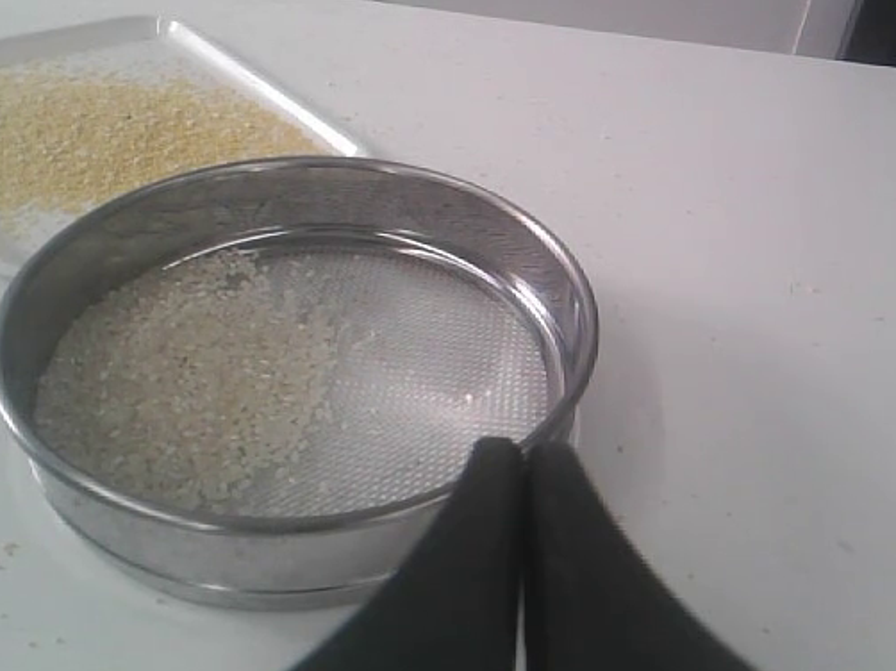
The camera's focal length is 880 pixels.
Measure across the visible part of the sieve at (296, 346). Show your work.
True span ~ 20.6 cm
Endpoints: (70, 524), (492, 194)
Span in pixels = sqrt((492 - 70)**2 + (524 - 194)**2) = 536 px
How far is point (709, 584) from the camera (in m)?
0.303
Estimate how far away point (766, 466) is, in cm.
35.0
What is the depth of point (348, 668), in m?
0.066
